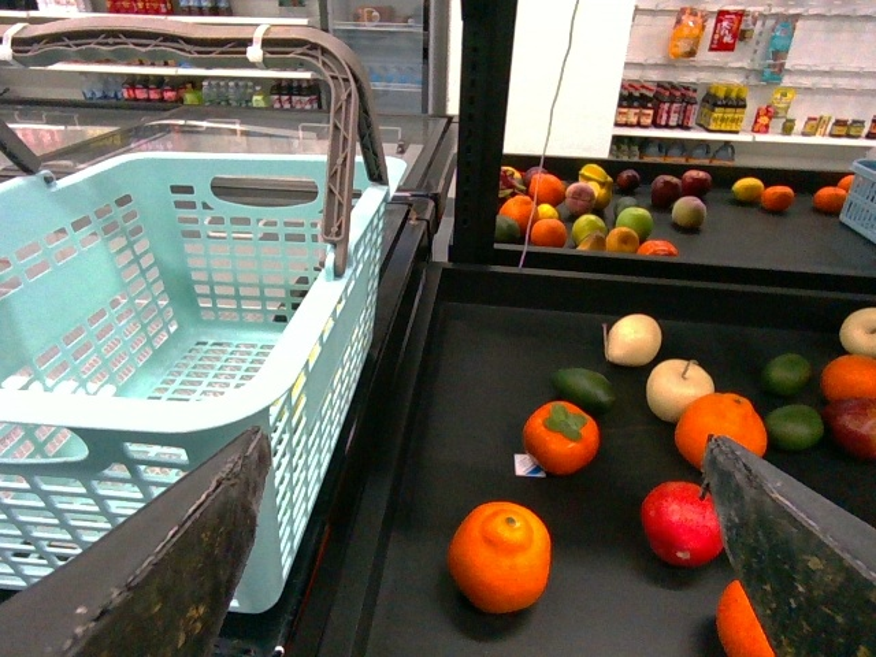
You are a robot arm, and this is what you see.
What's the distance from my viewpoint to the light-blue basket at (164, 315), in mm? 549 millimeters
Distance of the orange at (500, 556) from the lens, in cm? 45.5 centimeters
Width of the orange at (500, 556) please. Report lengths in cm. 9.0 centimeters
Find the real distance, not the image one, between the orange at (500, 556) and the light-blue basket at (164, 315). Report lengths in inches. 15.7 inches
